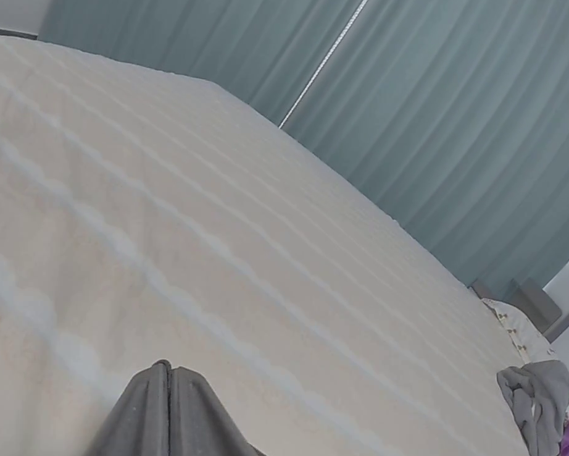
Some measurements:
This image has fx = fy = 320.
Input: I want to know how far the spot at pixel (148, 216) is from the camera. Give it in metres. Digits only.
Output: 0.229
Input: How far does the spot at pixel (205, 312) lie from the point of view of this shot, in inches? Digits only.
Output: 7.8
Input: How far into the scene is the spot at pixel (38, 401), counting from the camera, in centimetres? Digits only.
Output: 8.9
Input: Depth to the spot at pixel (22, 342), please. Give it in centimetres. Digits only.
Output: 9.9
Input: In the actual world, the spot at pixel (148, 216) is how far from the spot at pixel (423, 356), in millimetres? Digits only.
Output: 381
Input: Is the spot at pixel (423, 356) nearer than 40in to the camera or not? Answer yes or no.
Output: Yes.
